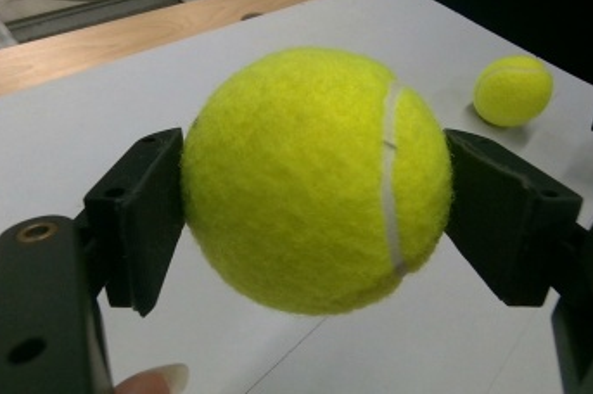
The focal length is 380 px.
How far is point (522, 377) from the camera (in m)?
0.225
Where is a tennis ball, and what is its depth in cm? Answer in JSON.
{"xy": [514, 83], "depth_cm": 33.7}
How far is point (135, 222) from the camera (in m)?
0.072
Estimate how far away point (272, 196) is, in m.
0.067
